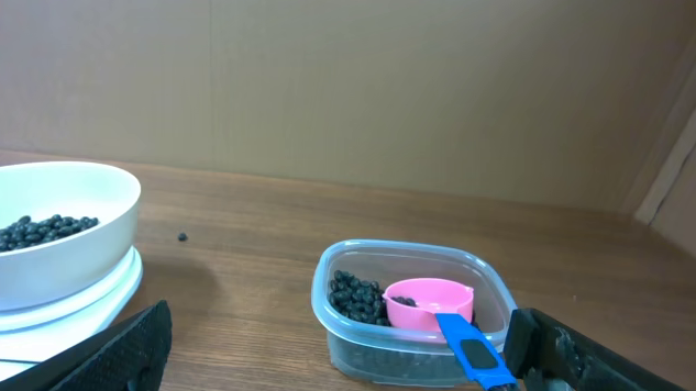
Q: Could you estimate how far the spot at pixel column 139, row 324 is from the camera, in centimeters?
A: Approx. 8 cm
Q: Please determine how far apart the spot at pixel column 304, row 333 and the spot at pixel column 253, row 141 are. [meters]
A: Approx. 0.38 m
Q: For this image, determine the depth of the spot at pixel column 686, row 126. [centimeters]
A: Approx. 59 cm
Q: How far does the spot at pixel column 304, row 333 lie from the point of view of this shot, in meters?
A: Approx. 0.33 m
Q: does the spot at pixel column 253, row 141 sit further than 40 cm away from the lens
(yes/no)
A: Yes
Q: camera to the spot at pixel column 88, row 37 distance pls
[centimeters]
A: Approx. 54 cm
